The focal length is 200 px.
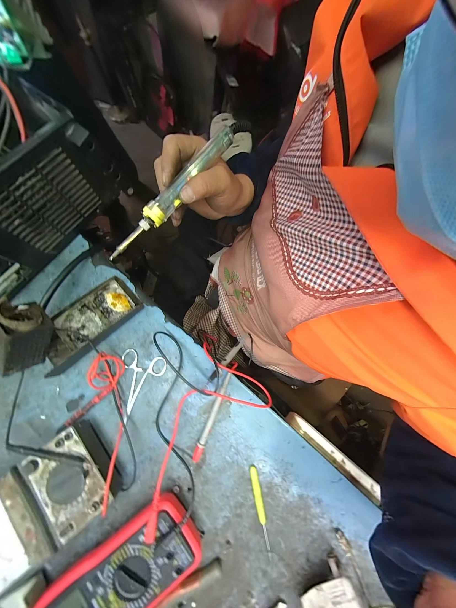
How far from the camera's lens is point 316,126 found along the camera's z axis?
0.644 ft

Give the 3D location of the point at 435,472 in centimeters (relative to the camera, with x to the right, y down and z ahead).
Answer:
(23.4, 19.1, 22.6)

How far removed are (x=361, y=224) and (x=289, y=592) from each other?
1.503 feet

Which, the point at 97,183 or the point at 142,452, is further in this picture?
the point at 97,183

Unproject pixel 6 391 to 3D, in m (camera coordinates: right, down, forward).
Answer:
(-0.335, 0.132, 0.302)

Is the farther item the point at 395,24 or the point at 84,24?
the point at 84,24

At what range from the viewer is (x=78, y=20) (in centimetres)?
99.7

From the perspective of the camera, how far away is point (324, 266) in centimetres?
20.5

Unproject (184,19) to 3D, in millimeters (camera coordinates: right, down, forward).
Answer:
(-218, -1428, 1004)

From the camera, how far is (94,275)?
0.345 metres

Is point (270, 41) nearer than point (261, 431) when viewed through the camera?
No

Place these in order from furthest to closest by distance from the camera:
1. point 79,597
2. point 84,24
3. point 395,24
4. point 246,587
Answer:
point 84,24, point 246,587, point 79,597, point 395,24

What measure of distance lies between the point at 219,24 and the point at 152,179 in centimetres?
81.3

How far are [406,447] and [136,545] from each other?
368 mm

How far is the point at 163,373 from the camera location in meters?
0.316

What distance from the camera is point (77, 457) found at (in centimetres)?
25.2

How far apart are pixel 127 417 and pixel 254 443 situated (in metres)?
0.194

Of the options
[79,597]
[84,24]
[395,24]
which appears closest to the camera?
[395,24]

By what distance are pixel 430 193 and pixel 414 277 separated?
100mm

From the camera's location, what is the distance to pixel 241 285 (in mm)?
359

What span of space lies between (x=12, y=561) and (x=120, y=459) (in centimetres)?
13.1

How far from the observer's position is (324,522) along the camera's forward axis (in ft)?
0.932

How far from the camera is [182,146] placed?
0.783 ft
